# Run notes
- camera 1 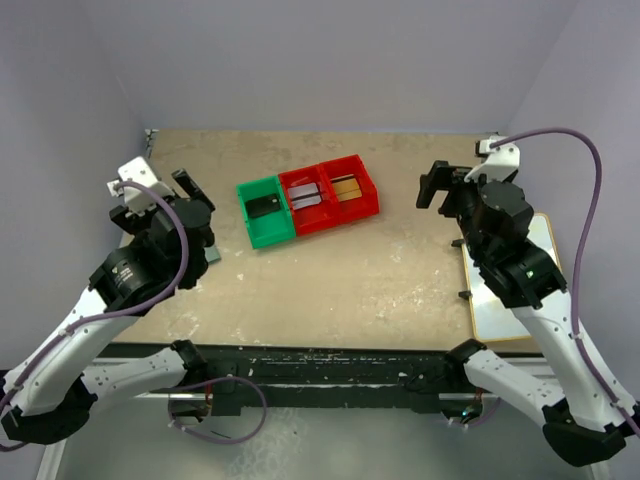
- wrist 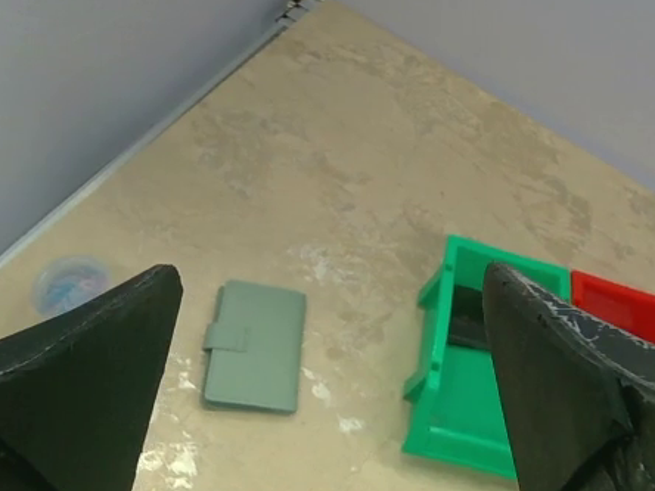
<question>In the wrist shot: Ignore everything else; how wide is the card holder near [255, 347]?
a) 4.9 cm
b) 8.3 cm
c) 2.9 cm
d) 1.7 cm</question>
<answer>b</answer>
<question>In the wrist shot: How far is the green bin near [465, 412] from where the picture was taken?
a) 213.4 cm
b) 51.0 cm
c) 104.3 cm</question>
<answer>b</answer>
